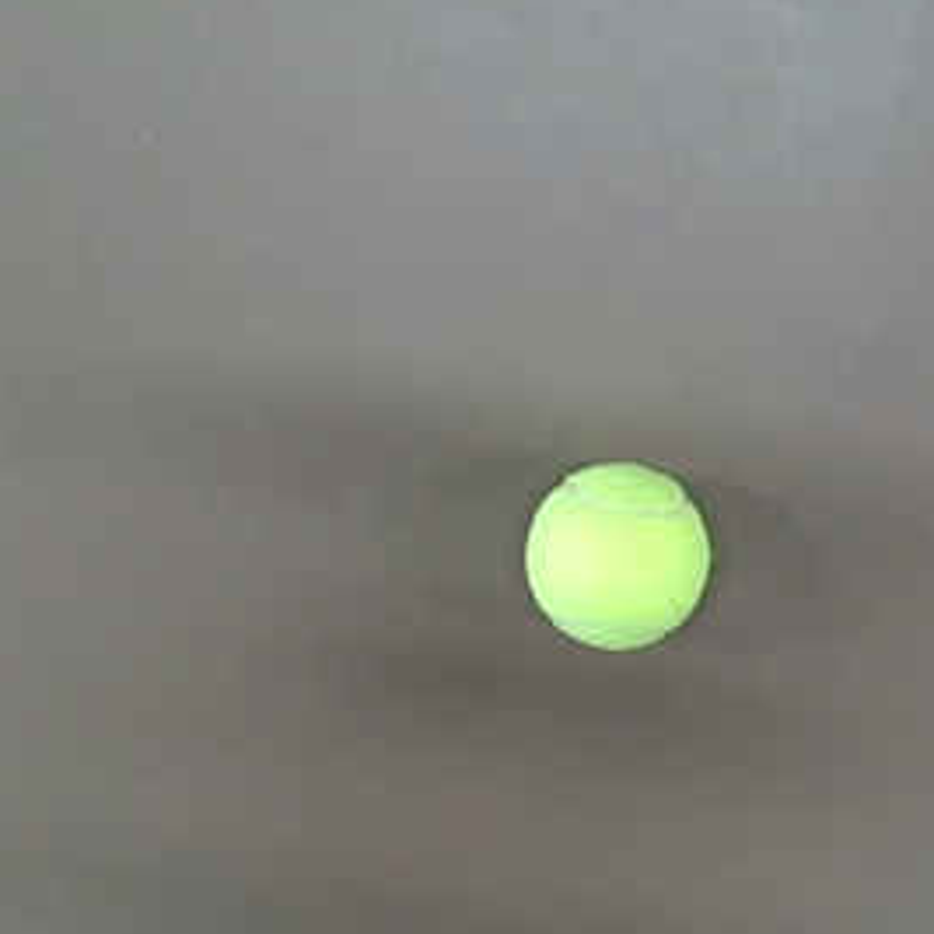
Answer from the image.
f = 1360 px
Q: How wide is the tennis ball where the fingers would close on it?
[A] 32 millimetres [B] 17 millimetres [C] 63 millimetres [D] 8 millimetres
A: C
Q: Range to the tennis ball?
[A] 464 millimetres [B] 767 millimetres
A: A
